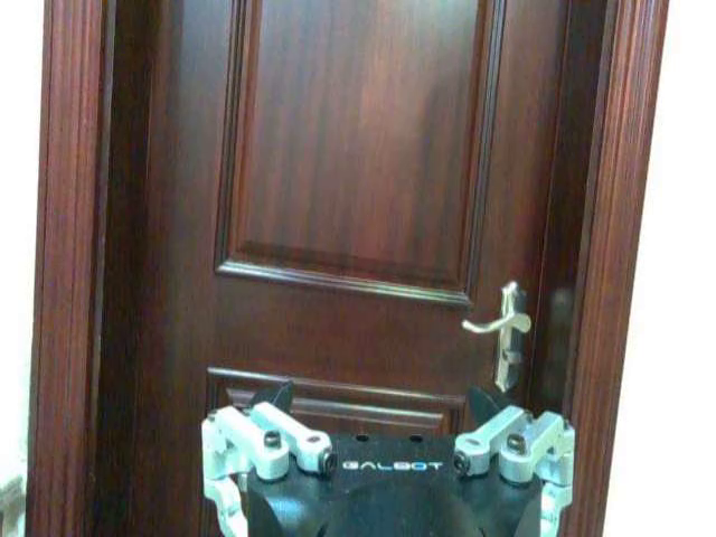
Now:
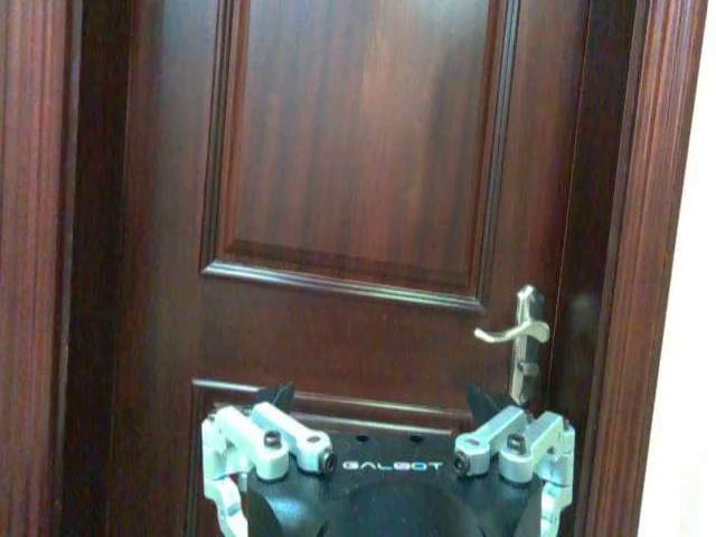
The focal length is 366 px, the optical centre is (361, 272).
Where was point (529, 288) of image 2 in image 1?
[513, 283]
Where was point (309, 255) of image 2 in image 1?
[313, 255]
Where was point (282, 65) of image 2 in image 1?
[288, 83]
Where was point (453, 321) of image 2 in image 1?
[444, 314]
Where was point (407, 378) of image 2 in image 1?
[402, 366]
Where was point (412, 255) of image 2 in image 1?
[406, 254]
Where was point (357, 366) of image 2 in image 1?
[357, 355]
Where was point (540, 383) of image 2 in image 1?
[523, 370]
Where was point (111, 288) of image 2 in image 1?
[135, 285]
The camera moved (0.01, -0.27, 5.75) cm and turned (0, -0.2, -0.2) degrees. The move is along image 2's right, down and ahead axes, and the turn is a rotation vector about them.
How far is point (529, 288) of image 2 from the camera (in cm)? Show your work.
Match in image 1: (513, 283)
Lens distortion: small
With the camera's turn undone = (513, 283) rotated by (0, 0.2, 0.2) degrees = (514, 284)
Parallax in x = 514 - 529 = -15 px
Pixels from centre = 514 - 361 = 153 px
Depth = (focal length * move right - pixels from centre * move ahead) / parallax = (366 * 0.01 - 153 * 5.75) / (-15) = (3.66 - 879.75) / (-15) = -876.09 / (-15) = 58.4 cm
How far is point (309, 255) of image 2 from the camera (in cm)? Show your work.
Match in image 1: (313, 255)
Lens distortion: small
With the camera's turn undone = (313, 255) rotated by (0, 0.2, 0.2) degrees = (314, 255)
Parallax in x = 314 - 309 = 5 px, too small to triangulate
Depth ~ 55.6 cm
